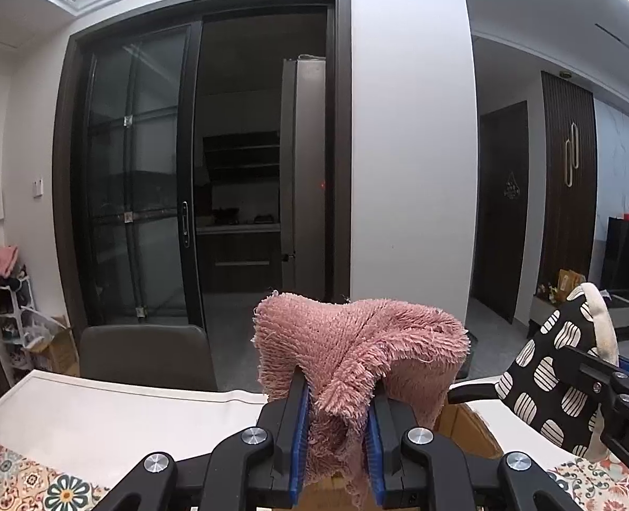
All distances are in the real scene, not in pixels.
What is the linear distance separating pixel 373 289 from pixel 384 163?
556 mm

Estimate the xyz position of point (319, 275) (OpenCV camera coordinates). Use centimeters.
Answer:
(2.4, 10.0, 159.4)

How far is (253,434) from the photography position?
0.072 metres

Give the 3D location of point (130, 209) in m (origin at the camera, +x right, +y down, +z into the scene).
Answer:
(-0.936, -0.253, 1.452)

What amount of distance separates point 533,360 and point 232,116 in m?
3.616

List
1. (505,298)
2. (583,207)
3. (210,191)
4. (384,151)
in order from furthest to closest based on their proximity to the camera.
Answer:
1. (210,191)
2. (505,298)
3. (583,207)
4. (384,151)

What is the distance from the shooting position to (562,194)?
205.0 centimetres

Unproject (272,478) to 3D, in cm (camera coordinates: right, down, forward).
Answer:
(-1.1, 5.1, 6.2)

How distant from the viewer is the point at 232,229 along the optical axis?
3289mm

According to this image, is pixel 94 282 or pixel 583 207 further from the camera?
pixel 583 207

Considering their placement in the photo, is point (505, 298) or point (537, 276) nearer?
point (537, 276)

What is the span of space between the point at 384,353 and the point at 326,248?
4.638ft

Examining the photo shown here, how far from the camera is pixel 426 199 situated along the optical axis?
4.434 ft

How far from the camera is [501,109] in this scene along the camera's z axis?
2.643m

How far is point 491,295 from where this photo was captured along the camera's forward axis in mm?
3013

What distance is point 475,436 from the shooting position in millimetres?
288

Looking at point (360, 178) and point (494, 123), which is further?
point (494, 123)

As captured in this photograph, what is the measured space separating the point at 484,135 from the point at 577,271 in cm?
178.1

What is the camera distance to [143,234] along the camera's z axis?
148.0 centimetres

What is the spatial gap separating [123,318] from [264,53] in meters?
2.544

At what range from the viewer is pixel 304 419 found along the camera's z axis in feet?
0.270

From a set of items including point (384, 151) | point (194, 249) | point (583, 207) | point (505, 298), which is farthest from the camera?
point (505, 298)

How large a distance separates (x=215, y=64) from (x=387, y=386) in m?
3.398
